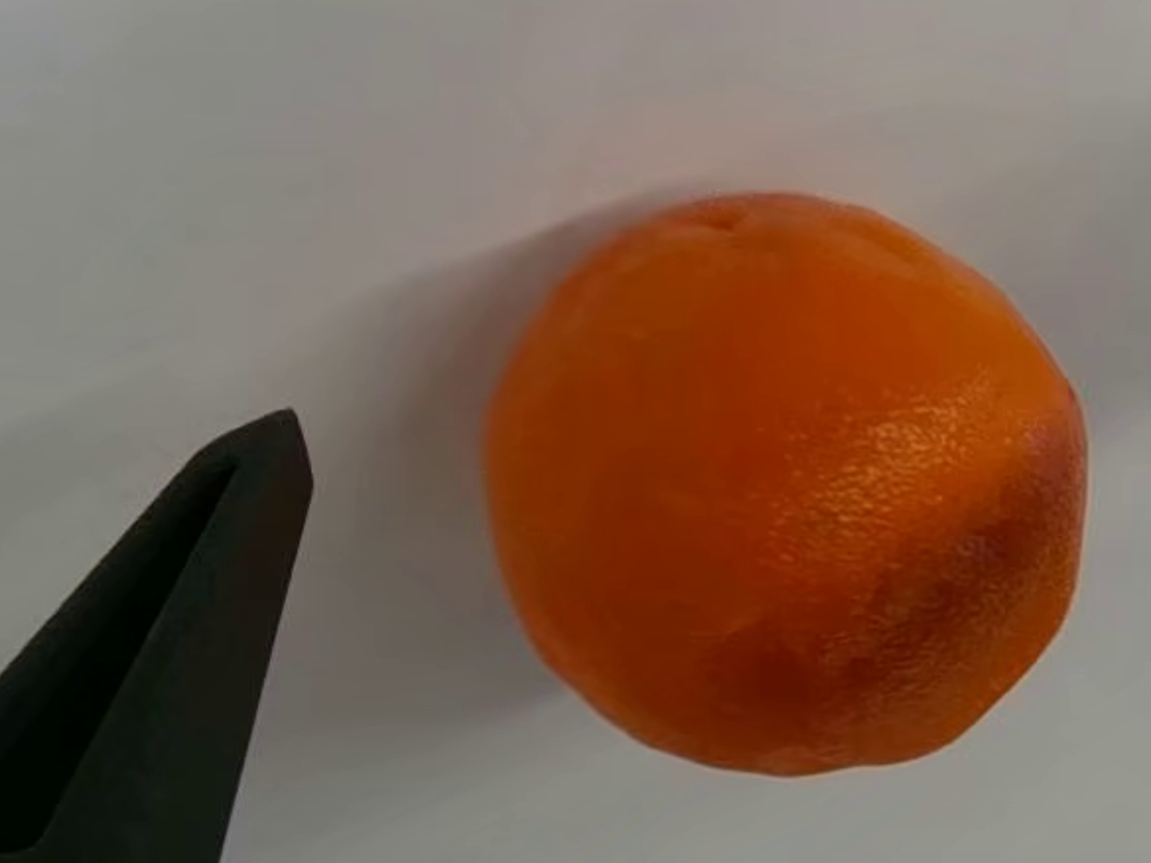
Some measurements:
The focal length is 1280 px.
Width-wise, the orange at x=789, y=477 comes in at 7.2 cm.
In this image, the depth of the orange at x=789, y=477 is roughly 13.3 cm.
